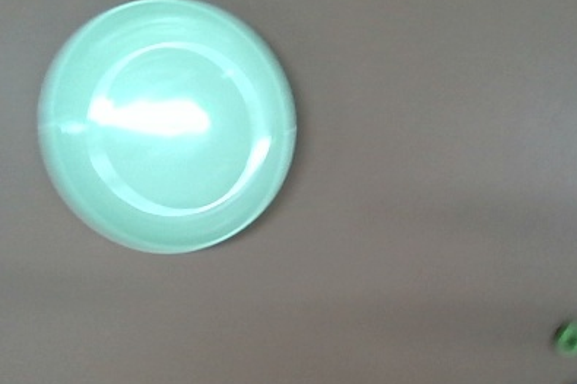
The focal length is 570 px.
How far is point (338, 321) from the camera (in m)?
0.509
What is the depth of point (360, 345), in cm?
51.3
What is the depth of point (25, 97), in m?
0.469
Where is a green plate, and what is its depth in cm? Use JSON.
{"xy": [167, 114], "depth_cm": 47.1}
